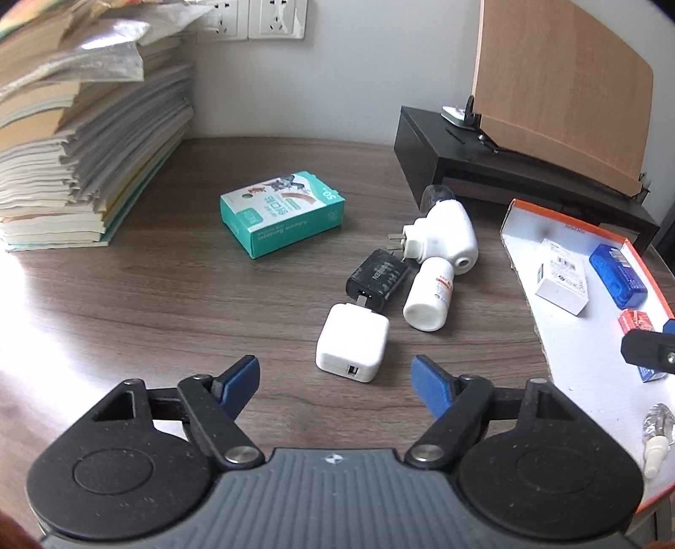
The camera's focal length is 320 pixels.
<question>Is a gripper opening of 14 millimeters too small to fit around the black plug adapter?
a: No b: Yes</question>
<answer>b</answer>
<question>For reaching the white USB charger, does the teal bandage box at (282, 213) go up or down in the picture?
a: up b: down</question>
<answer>b</answer>
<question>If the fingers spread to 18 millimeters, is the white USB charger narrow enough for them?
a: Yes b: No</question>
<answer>b</answer>
